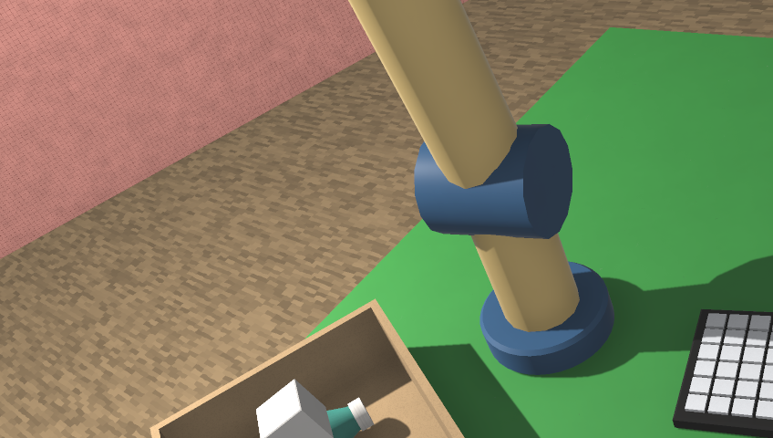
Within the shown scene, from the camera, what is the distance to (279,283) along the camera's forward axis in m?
2.847

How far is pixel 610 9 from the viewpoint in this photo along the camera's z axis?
3379 mm

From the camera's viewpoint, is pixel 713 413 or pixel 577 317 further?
pixel 577 317

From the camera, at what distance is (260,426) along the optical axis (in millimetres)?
860

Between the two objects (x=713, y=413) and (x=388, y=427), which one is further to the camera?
(x=388, y=427)

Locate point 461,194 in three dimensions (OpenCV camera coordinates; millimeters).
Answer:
(65, -21, 816)

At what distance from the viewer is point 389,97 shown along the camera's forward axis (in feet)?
11.443

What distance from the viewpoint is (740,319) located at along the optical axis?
0.855 meters

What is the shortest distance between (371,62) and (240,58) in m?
0.517

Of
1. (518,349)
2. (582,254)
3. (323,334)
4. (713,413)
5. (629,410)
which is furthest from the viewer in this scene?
(582,254)

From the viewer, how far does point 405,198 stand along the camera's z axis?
2.945m

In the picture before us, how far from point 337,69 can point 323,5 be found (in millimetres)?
269

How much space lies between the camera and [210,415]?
0.960 m

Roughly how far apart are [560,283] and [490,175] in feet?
0.497

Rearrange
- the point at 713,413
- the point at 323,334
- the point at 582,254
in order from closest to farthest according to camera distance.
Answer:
1. the point at 713,413
2. the point at 323,334
3. the point at 582,254

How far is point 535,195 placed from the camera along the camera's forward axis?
800 millimetres

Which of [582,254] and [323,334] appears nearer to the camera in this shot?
[323,334]

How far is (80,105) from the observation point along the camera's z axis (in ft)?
11.476

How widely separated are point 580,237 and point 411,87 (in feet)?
1.257

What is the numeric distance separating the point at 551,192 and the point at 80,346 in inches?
96.85

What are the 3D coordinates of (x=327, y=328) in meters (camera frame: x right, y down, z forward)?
(-0.060, 0.111, 0.968)

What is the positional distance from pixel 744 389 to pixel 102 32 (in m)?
3.037

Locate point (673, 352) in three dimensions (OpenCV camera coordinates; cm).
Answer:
(26.5, 12.3, 87.7)
